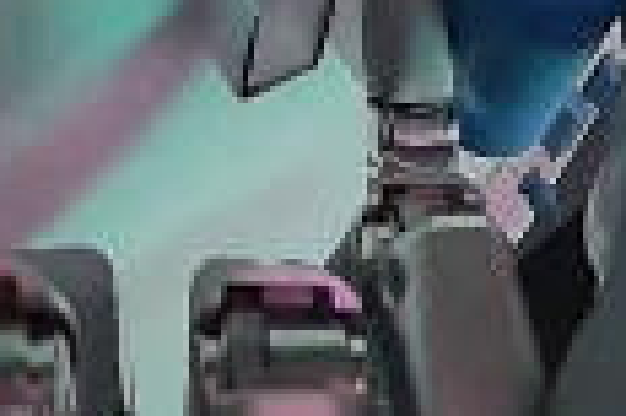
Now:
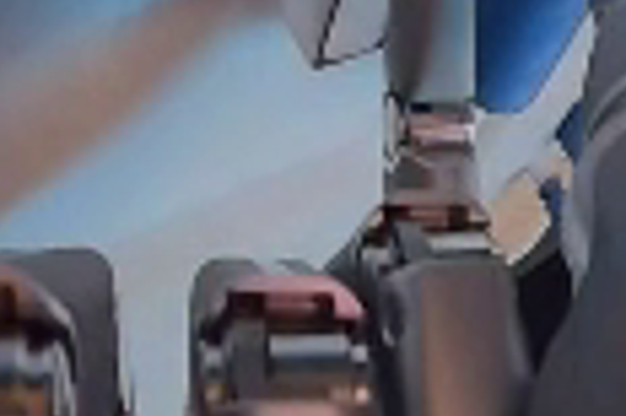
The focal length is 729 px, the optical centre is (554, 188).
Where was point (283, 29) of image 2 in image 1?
[206, 61]
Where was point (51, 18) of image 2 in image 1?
out of view
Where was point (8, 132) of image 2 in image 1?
out of view
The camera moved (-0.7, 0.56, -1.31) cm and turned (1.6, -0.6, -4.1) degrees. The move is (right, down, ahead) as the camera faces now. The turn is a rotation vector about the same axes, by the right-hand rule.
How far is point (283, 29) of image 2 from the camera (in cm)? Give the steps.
Same point in image 1: (206, 61)
Lens distortion: too large to triangulate
Estimated depth ≈ 14.2 cm
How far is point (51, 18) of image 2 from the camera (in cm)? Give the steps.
Same point in image 1: out of view, so can't triangulate
Estimated depth ≈ 9.5 cm
